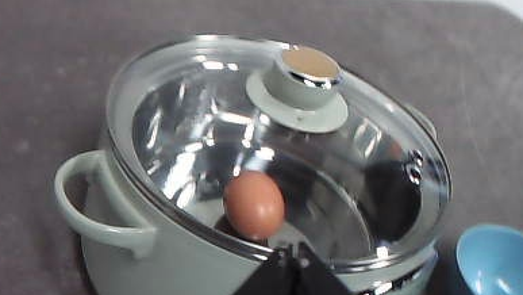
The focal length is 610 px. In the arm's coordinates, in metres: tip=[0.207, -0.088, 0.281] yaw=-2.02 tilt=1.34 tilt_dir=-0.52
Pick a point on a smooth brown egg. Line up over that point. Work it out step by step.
Smooth brown egg: at (253, 203)
Going straight down, the gripper lands: below the picture
Offset right in the picture ≈ 0.025 m
Offset up in the picture ≈ 0.238 m
Picture right, in the arm's axes = (cos(yaw), sin(yaw)) = (cos(-2.02), sin(-2.02)) = (-0.434, -0.901)
Picture up, in the arm's axes = (-sin(yaw), cos(yaw)) = (0.901, -0.434)
Move = offset right × picture right + offset up × picture up = 0.025 × (-0.434, -0.901) + 0.238 × (0.901, -0.434) = (0.204, -0.126) m
Goal = tip + move = (0.207, -0.088) + (0.204, -0.126) = (0.411, -0.214) m
Length of the move = √(0.204² + (-0.126)²) = 0.240 m
Lined up before the move (within 0.02 m)? 0.240 ≥ 0.02, so no
